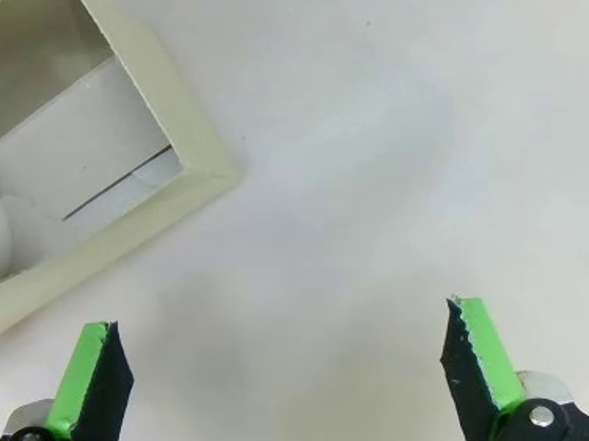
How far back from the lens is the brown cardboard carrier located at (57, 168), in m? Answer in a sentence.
The camera is separated from the brown cardboard carrier located at (57, 168) by 0.255 m.
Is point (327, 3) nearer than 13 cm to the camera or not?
no
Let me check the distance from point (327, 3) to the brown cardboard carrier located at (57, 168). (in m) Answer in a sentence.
The brown cardboard carrier located at (57, 168) lies at a distance from point (327, 3) of about 0.148 m.
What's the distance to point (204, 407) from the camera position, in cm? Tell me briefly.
Point (204, 407) has a depth from the camera of 24.7 cm.
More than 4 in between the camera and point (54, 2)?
yes
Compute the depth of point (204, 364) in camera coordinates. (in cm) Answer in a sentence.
The estimated depth of point (204, 364) from the camera is 24.7 cm.
